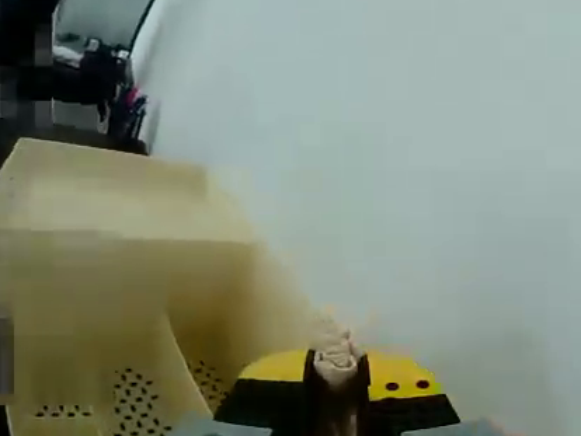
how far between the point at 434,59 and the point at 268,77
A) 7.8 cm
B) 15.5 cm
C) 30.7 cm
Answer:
B) 15.5 cm
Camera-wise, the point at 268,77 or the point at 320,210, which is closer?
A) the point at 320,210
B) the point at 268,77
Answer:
A) the point at 320,210
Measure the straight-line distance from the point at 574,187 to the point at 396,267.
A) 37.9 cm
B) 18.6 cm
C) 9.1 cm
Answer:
C) 9.1 cm
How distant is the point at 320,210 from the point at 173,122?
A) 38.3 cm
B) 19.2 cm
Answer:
A) 38.3 cm
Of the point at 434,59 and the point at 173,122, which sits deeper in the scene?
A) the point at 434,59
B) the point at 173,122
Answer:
B) the point at 173,122
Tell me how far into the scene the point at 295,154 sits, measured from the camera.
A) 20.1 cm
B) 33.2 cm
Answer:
A) 20.1 cm
